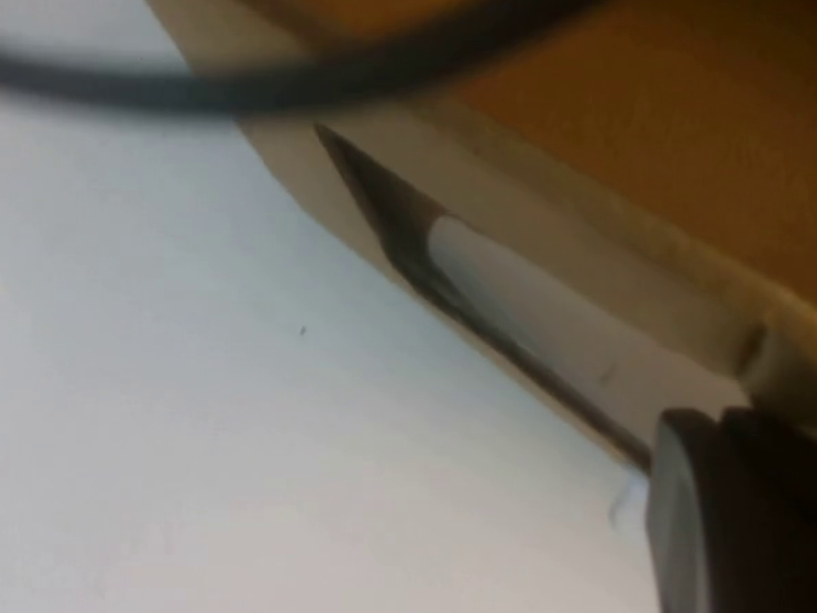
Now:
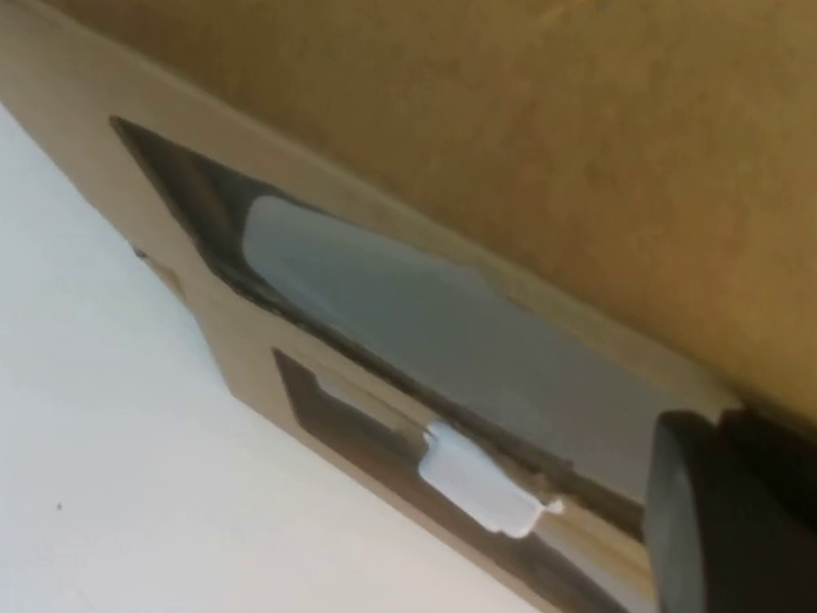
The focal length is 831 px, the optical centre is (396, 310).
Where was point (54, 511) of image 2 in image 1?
[303, 337]
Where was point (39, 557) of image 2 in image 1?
[288, 377]
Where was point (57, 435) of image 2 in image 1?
[307, 268]
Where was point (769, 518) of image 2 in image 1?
on the gripper
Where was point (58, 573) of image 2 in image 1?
[307, 394]
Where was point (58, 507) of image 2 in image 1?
[307, 334]
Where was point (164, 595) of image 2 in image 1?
[411, 425]
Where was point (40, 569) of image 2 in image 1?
[289, 388]
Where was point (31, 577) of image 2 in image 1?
[280, 395]
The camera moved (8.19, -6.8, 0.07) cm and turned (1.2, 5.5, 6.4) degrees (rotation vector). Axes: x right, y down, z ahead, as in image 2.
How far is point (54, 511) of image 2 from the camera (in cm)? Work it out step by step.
Same point in image 1: (303, 337)
Lens distortion: small
With the camera's turn undone = (303, 337) rotated by (-1.2, -5.5, -6.4) degrees = (226, 370)
Parallax in x = 226 - 54 = 172 px
Pixels from centre = 226 - 396 = -170 px
Depth = (focal length * move right - pixels from centre * move ahead) / parallax = (831 * 8.19 - (-170) * 0.07) / 172 = (6805.89 - (-11.9)) / 172 = 6817.79 / 172 = 39.6 cm
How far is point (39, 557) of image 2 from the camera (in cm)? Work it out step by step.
Same point in image 1: (288, 377)
Lens distortion: small
With the camera's turn undone = (288, 377) rotated by (-1.2, -5.5, -6.4) degrees = (215, 412)
Parallax in x = 215 - 39 = 176 px
Pixels from centre = 215 - 396 = -181 px
Depth = (focal length * move right - pixels from centre * move ahead) / parallax = (831 * 8.19 - (-181) * 0.07) / 176 = (6805.89 - (-12.67)) / 176 = 6818.56 / 176 = 38.7 cm
